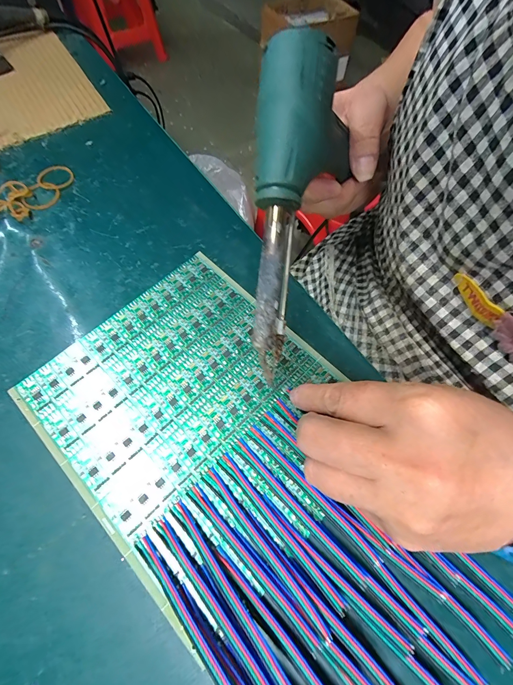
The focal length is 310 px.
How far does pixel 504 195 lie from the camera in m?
0.143

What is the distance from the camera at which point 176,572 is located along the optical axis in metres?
0.167

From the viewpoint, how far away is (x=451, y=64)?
164 millimetres

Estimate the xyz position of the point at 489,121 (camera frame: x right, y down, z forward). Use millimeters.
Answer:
(108, -102, 145)

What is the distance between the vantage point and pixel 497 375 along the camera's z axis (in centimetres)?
19.2

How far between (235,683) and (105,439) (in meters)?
0.137

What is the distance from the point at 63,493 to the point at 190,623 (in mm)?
100

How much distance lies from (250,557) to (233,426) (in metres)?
0.070

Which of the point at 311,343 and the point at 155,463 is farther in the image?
the point at 311,343

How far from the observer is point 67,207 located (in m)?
0.279

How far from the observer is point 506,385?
191 mm

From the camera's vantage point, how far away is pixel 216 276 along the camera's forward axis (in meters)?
0.246

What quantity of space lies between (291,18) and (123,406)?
2162 millimetres

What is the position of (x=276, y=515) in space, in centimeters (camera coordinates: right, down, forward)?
(1.1, 9.9, 17.9)

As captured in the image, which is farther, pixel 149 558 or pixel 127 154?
pixel 127 154

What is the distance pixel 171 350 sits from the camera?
220 mm

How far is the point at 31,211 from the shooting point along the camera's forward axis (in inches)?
10.73

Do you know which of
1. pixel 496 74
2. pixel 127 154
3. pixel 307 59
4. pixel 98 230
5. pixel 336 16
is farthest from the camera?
pixel 336 16

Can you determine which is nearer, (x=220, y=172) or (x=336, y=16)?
(x=220, y=172)

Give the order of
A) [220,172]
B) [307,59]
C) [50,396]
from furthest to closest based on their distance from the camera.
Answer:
1. [220,172]
2. [50,396]
3. [307,59]

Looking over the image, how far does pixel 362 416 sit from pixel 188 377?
11.7 centimetres

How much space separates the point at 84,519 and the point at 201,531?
0.068 m

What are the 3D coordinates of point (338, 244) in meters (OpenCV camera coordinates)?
(0.088, -0.105, 0.336)
